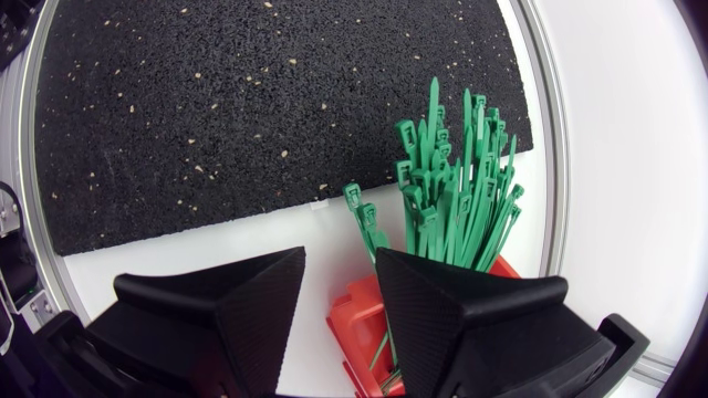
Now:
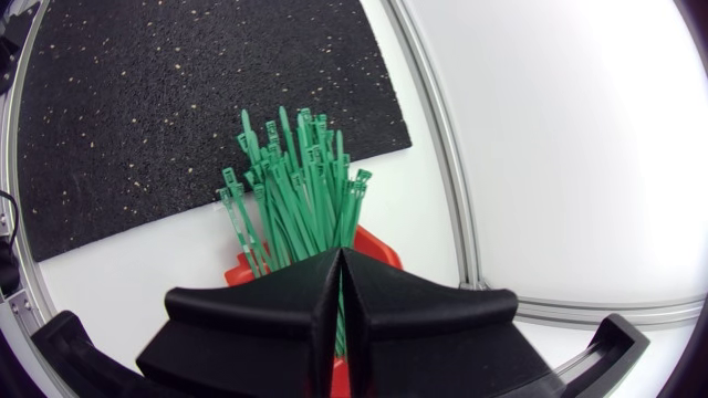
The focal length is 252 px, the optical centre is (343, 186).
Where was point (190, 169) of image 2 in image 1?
[285, 153]
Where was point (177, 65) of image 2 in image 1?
[267, 3]
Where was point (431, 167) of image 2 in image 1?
[541, 174]
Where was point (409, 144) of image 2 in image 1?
[531, 146]
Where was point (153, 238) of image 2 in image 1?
[219, 242]
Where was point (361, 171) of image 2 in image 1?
[516, 189]
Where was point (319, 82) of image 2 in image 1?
[454, 55]
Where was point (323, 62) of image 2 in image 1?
[456, 31]
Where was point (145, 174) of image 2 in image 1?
[212, 155]
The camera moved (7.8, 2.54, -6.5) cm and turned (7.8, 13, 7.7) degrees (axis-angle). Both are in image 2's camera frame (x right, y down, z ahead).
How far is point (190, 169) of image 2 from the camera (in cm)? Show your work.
Same point in image 1: (285, 153)
Lens distortion: too large to triangulate
Depth ≈ 22.9 cm
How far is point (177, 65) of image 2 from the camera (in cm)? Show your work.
Same point in image 1: (267, 3)
Lens distortion: too large to triangulate
Depth ≈ 22.1 cm
